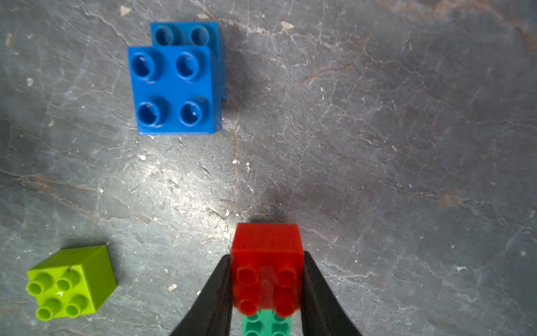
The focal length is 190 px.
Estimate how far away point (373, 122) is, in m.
0.12
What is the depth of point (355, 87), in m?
0.11
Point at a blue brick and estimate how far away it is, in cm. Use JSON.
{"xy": [176, 74], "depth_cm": 7.2}
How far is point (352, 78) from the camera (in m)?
0.11
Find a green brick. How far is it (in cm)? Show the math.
Location: (71, 284)
Edges: (62, 249), (78, 315)
Size in pixels = sqrt((78 - 62)^2 + (315 - 249)^2) = 68 px
Actual size: about 4.0 cm
Depth = focal length * actual size / size in pixels = 190 * 4.0 / 68 = 11.2 cm
